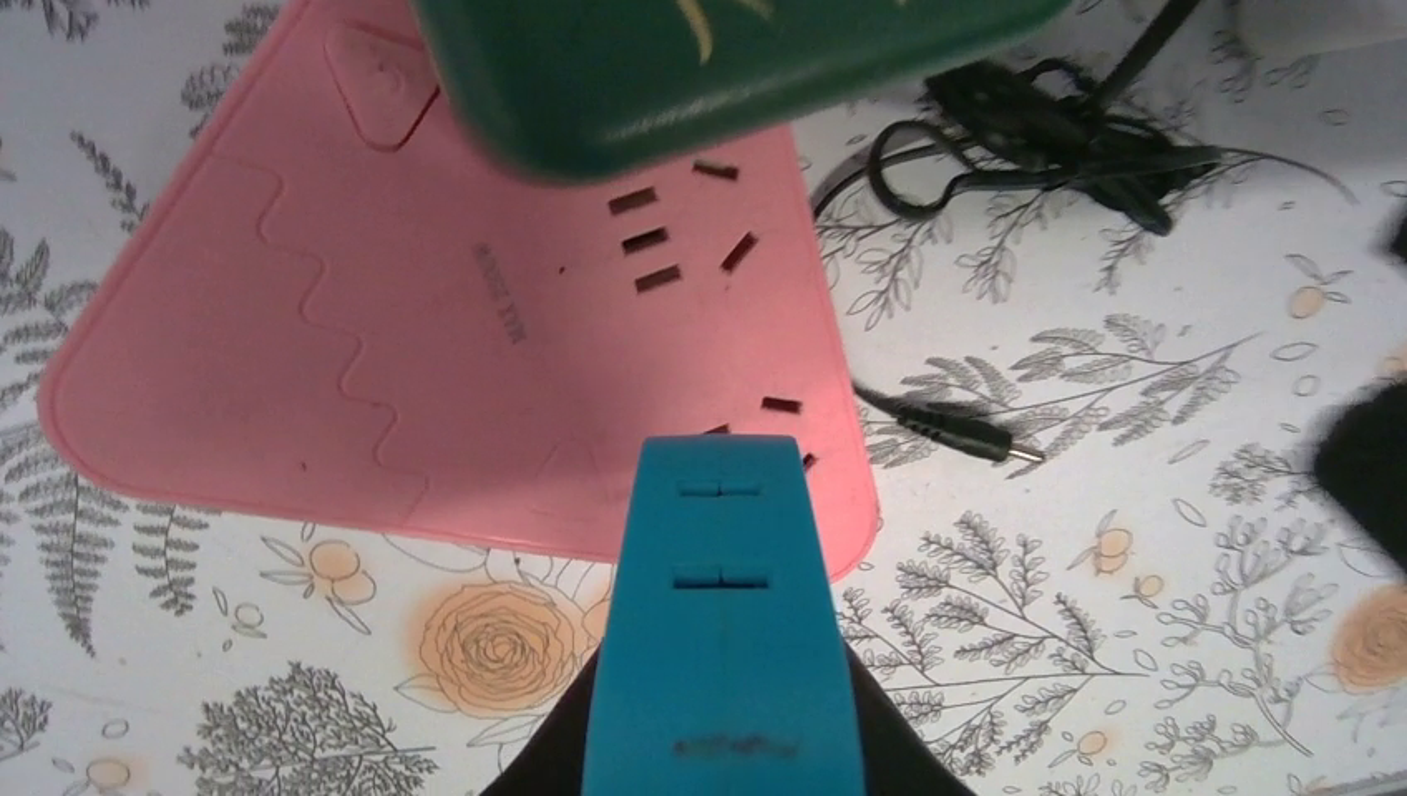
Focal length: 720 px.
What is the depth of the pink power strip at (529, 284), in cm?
10.4
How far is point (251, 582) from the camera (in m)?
0.160
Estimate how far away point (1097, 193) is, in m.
0.143
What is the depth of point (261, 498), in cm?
10.8
